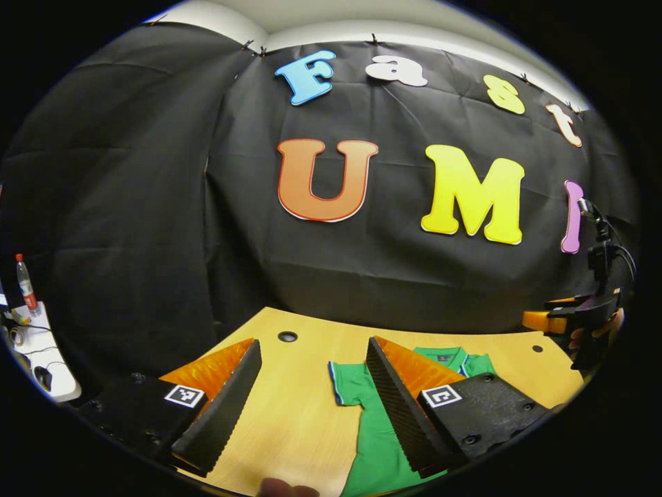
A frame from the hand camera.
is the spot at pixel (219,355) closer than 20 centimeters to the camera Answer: Yes
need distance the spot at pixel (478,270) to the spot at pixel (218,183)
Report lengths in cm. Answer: 85.5
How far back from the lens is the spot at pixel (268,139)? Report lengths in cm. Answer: 62.6
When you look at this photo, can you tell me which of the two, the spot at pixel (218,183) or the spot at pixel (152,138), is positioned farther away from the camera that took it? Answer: spot at pixel (218,183)
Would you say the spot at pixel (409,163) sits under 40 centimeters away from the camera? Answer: No
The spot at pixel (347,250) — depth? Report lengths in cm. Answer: 62.0
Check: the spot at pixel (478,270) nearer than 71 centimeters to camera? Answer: Yes
